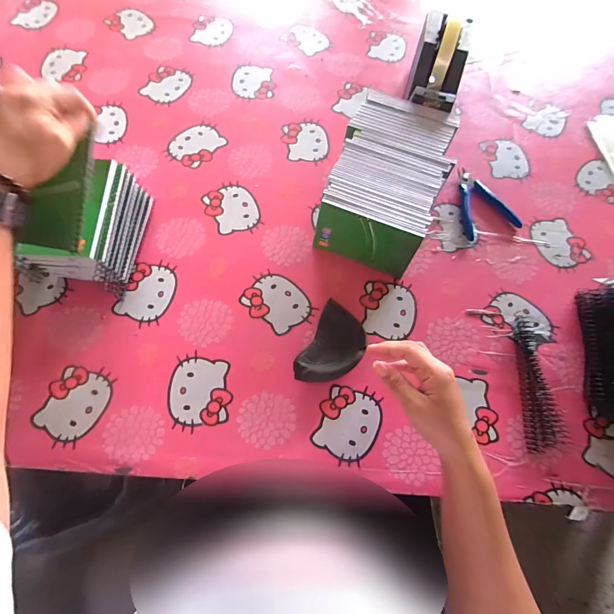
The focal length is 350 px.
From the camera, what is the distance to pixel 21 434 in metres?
0.392

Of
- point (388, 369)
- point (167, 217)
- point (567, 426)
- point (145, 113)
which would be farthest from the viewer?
point (145, 113)

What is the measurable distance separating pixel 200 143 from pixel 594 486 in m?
0.695

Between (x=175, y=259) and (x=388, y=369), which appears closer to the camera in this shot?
(x=388, y=369)

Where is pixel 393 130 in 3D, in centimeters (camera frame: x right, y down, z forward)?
(11.6, -23.6, 46.5)

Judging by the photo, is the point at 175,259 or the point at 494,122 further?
the point at 494,122

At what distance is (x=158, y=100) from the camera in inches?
22.29

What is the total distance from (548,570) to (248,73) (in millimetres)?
1553

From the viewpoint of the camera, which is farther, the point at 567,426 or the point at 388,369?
the point at 567,426

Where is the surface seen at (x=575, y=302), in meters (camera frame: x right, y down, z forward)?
(0.355, -0.006, 0.461)

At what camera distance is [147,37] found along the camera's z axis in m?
0.617

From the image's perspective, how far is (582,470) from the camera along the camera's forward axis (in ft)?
1.340

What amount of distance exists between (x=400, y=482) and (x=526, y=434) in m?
0.164

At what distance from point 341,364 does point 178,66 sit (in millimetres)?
578

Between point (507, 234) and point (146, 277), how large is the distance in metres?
0.513

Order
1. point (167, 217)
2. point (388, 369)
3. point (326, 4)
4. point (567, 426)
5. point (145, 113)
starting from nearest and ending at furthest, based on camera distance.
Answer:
point (388, 369)
point (567, 426)
point (167, 217)
point (145, 113)
point (326, 4)

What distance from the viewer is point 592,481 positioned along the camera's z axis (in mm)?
407

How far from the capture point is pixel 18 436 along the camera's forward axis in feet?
1.279

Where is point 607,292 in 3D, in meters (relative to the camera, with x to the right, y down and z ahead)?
(0.381, -0.018, 0.441)

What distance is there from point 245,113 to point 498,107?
425 millimetres

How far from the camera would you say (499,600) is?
31.0 cm

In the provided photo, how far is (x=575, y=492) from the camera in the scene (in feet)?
1.298

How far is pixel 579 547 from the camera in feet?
3.555
